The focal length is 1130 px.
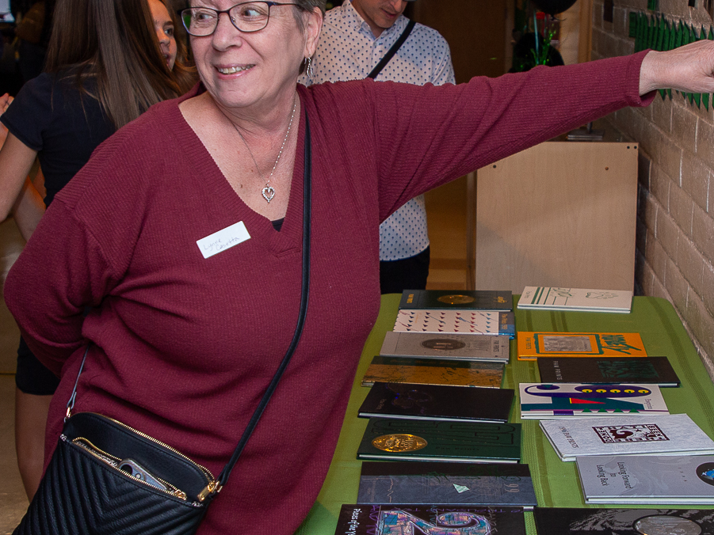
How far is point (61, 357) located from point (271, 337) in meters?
0.42

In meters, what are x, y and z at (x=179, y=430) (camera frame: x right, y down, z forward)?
(-0.24, 0.22, 1.58)

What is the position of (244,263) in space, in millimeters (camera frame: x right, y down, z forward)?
(-146, -5, 1521)

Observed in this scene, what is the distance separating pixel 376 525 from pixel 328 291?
13.2 inches

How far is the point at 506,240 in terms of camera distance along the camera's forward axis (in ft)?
11.2

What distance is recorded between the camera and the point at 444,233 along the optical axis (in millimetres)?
7112

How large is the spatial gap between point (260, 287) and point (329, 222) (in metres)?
0.15

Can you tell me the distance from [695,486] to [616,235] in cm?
174

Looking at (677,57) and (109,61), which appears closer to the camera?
(677,57)

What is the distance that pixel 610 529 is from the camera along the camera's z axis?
156 cm

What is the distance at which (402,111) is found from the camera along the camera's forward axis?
1737mm

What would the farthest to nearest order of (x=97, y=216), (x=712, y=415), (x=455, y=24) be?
(x=455, y=24) → (x=712, y=415) → (x=97, y=216)

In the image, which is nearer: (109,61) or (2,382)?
(109,61)

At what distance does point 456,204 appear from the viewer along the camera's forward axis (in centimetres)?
826

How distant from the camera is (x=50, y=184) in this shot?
2.63m

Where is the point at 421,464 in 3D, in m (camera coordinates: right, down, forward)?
(0.11, 0.32, 1.83)

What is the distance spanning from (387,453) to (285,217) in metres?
0.49

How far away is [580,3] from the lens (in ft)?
19.8

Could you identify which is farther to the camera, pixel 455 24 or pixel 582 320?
pixel 455 24

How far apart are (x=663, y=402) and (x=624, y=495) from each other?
435 mm

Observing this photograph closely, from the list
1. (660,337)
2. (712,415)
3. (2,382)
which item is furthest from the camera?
(2,382)

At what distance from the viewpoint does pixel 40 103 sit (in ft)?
8.43

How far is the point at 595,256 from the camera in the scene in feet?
11.1
